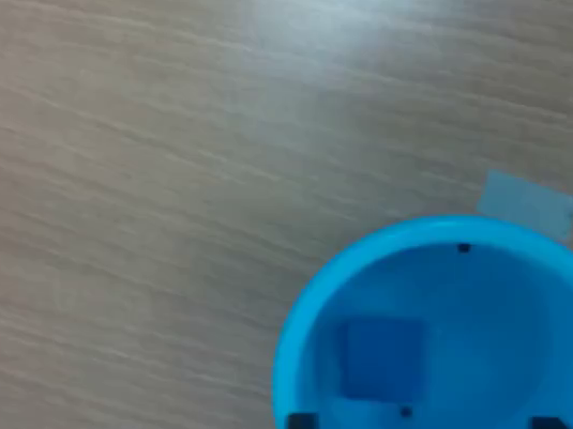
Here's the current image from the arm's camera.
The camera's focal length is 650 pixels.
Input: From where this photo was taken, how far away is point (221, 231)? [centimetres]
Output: 26.1 centimetres
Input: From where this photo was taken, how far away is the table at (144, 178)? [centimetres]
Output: 26.3 centimetres
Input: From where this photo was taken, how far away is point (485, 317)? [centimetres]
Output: 24.4 centimetres
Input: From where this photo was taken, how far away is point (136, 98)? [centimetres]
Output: 26.0 centimetres
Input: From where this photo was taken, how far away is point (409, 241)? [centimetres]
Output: 17.5 centimetres
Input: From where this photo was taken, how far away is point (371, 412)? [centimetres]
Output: 25.0 centimetres
